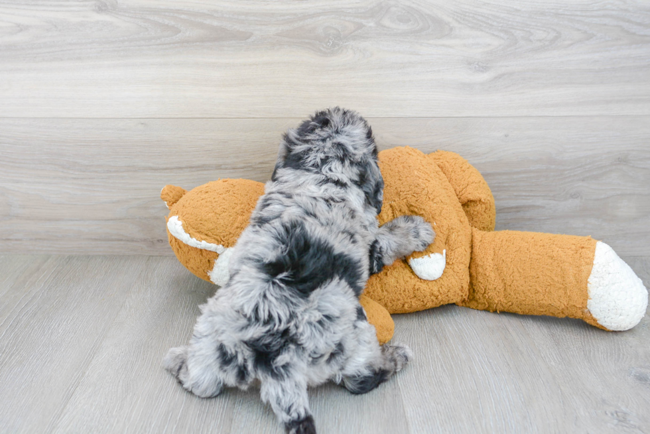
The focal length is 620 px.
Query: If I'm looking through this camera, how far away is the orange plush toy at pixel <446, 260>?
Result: 727 millimetres
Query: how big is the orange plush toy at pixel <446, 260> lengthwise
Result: 560 millimetres
